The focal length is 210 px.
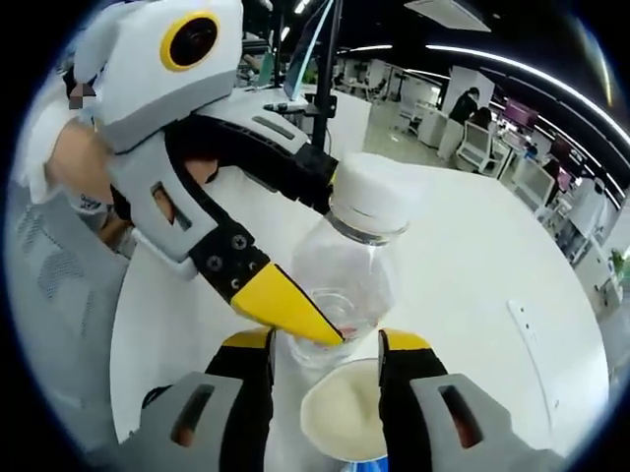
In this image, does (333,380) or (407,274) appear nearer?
(333,380)

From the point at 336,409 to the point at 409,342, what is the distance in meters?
0.12

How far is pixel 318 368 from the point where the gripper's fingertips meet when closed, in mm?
77

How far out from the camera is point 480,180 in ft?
1.94

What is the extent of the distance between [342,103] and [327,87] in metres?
1.39

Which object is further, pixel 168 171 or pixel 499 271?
pixel 499 271

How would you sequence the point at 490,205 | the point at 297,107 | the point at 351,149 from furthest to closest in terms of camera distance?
the point at 351,149 > the point at 490,205 > the point at 297,107

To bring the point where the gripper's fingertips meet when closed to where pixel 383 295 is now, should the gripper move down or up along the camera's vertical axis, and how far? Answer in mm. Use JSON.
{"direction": "up", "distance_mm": 31}

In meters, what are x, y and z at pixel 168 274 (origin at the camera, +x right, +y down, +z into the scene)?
(-0.203, 0.047, 0.216)

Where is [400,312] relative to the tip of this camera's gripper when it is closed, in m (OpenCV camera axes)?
(0.078, 0.029, 0.093)

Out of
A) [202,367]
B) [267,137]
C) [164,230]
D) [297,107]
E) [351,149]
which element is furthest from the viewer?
[351,149]

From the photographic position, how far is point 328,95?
42.8cm

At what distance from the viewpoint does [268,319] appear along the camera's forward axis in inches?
2.71

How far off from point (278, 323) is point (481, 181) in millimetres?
832

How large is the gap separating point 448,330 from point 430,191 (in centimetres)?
34.5

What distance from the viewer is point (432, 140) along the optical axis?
3.09 metres

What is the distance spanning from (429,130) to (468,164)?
4.671ft

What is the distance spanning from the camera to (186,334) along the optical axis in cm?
17.0

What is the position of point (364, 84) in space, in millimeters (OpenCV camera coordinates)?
(1050, -3979, 4174)

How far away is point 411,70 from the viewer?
11.858ft

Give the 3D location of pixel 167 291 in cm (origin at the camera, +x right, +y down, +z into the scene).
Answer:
(-19.3, 6.5, 19.9)

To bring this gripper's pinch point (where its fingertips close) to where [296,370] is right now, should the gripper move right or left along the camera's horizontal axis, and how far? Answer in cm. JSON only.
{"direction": "left", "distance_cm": 3.6}

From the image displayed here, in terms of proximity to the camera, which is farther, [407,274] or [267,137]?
[407,274]

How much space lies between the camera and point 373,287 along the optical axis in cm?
8.3

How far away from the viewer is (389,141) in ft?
9.93

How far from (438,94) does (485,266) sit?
5618mm

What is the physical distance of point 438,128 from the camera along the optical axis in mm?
2887
